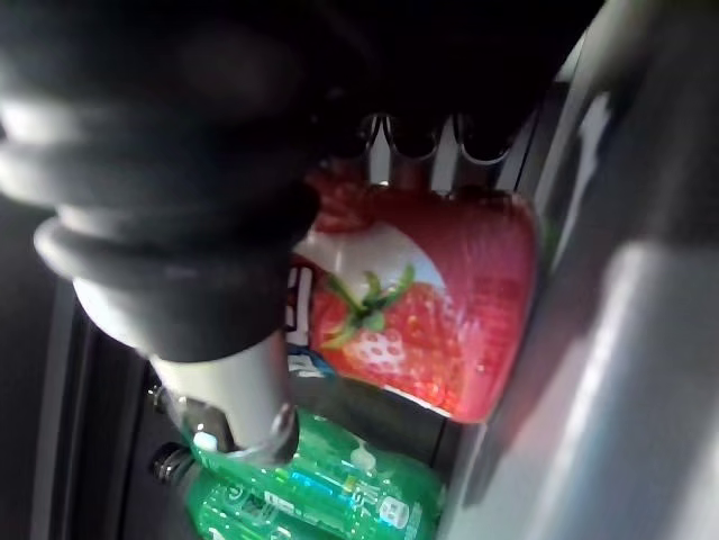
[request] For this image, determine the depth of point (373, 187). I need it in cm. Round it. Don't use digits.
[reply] Nine centimetres.
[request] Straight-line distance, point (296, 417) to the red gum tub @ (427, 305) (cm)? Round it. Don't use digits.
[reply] Four centimetres.
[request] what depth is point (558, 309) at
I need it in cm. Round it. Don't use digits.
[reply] Eight centimetres.
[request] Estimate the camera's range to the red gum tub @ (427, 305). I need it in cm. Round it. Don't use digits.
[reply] Eight centimetres.
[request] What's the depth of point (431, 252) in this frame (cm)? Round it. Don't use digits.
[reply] Eight centimetres.
